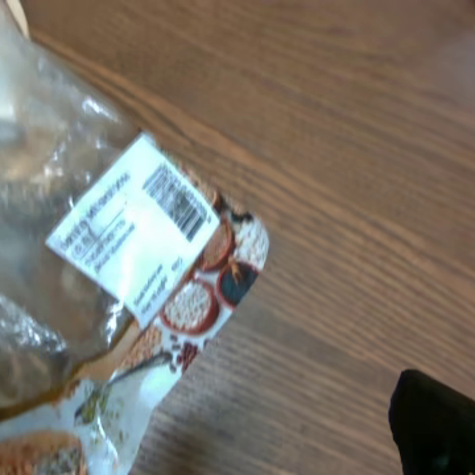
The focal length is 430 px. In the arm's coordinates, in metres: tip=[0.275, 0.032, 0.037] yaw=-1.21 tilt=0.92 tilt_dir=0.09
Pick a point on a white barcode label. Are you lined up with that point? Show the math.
White barcode label: at (139, 218)
Going straight down, the gripper lands at: (140, 398)
Error right in the picture ≈ -0.006 m
Error up in the picture ≈ 0.050 m
Picture right, in the arm's axes = (cos(yaw), sin(yaw)) = (cos(-1.21), sin(-1.21)) = (0.353, -0.936)
Picture up, in the arm's axes = (-sin(yaw), cos(yaw)) = (0.936, 0.353)
Move = error right · picture right + error up · picture up = -0.006 · (0.353, -0.936) + 0.050 · (0.936, 0.353) = (0.045, 0.023) m
New position = tip + move = (0.275, 0.032) + (0.045, 0.023) = (0.320, 0.055) m
Distance to move = √(0.045² + 0.023²) = 0.051 m
Lined up (within 0.02 m)? 0.051 ≥ 0.02, so no
